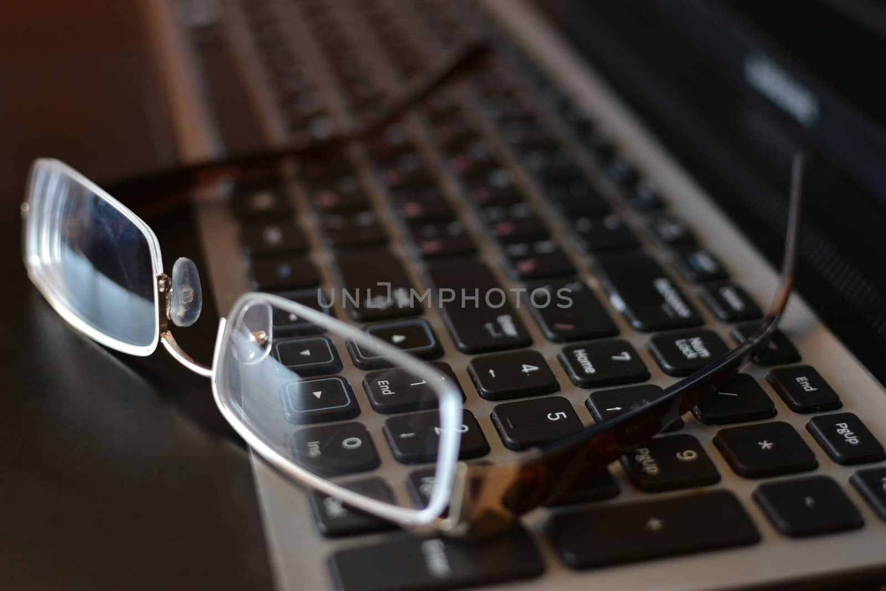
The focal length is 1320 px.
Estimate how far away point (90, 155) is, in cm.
28.5
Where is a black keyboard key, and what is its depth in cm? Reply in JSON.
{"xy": [651, 530], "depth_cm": 18.8}
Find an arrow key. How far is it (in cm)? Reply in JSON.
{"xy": [398, 338], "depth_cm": 22.6}
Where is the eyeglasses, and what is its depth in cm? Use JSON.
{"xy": [299, 363], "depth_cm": 21.5}
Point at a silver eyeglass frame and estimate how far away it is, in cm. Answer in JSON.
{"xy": [216, 368], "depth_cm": 21.3}
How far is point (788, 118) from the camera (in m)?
0.289
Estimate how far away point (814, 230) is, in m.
0.267
